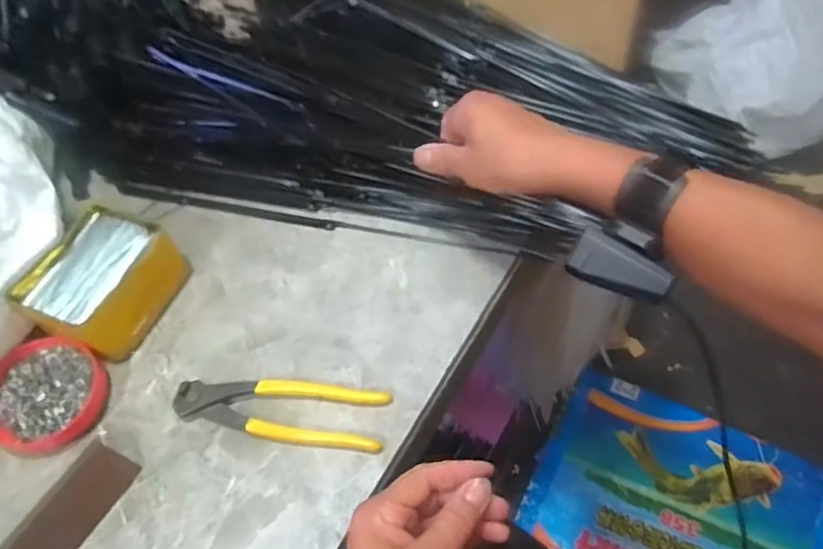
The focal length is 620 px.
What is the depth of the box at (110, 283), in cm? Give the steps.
Opposite edges: (148, 223), (60, 336)
Physical span ~ 12.0 cm
Span in the image = sqrt((148 - 60)**2 + (336 - 223)**2) = 143 px
Depth = focal length * physical span / span in the image = 620 * 12.0 / 143 = 52.0 cm
